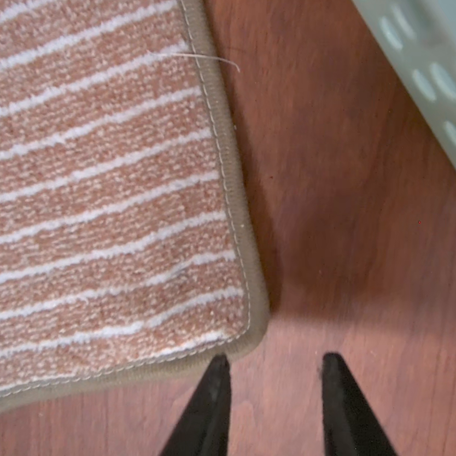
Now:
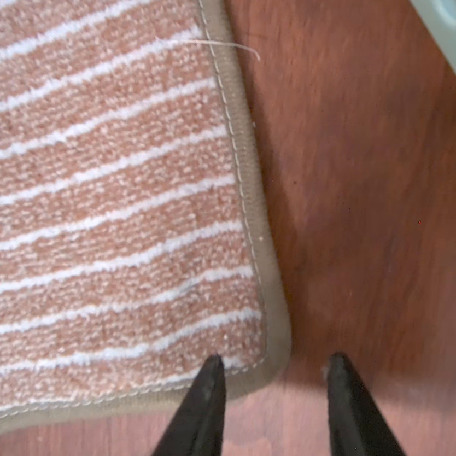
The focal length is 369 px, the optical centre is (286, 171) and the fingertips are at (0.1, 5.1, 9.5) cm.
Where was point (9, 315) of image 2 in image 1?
[12, 301]
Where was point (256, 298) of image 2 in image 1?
[239, 278]
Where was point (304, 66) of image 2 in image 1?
[278, 77]
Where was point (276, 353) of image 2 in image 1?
[256, 324]
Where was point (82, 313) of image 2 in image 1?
[81, 297]
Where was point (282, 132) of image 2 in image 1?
[259, 133]
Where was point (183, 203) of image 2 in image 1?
[173, 196]
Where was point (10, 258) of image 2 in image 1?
[13, 249]
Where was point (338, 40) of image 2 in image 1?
[307, 54]
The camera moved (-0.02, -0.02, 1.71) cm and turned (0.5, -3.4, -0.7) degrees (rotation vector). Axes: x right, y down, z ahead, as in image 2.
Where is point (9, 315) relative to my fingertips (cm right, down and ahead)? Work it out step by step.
Same point in image 1: (12, 301)
Lens distortion: small
With the camera's turn undone = (12, 301) rotated by (-0.5, 3.4, 0.7) degrees = (42, 296)
Parallax in x = 42 - 9 = 33 px
Pixels from centre = 42 - 286 = -244 px
Depth = (focal length * move right - pixels from centre * move ahead) / parallax = (369 * (-0.02) - (-244) * 1.71) / 33 = (-7.38 - (-417.24)) / 33 = 409.86 / 33 = 12.4 cm
Right of the camera: about -9.3 cm
Down from the camera: about 4.5 cm
Offset = (right, down, depth) - fingertips = (-9.3, 4.5, 12.4) - (0.1, 5.1, 9.5) = (-9.4, -0.6, 2.9) cm
Would the fingertips close on that exact spot? no
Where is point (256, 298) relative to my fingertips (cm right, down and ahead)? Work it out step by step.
Same point in image 1: (239, 278)
Lens distortion: small
With the camera's turn undone = (239, 278) rotated by (-0.5, 3.4, 0.7) degrees = (260, 280)
Parallax in y = 280 - 298 = -18 px
Pixels from centre = 280 - 171 = 109 px
Depth = (focal length * move down - pixels from centre * move ahead) / parallax = (369 * (-0.02) - 109 * 1.71) / (-18) = (-7.38 - 186.39) / (-18) = -193.77 / (-18) = 10.8 cm
Right of the camera: about -0.9 cm
Down from the camera: about 3.4 cm
Offset = (right, down, depth) - fingertips = (-0.9, 3.4, 10.8) - (0.1, 5.1, 9.5) = (-1.0, -1.7, 1.3) cm
Would the fingertips close on that exact spot? no
